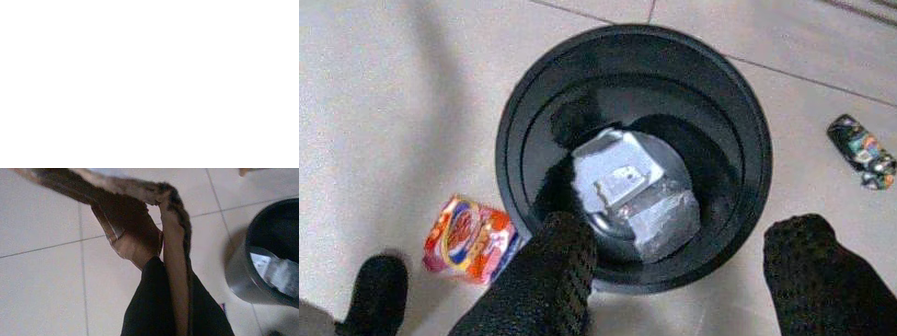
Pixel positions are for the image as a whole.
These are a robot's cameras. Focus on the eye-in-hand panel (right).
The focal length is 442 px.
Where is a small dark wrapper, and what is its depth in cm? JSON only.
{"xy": [863, 151], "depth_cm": 65.9}
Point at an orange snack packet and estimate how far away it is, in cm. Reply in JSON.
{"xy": [465, 239], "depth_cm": 59.4}
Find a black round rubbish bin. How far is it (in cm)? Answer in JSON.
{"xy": [628, 83], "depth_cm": 49.4}
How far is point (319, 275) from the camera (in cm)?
59.1
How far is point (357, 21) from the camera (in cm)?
64.1
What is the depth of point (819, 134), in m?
0.662
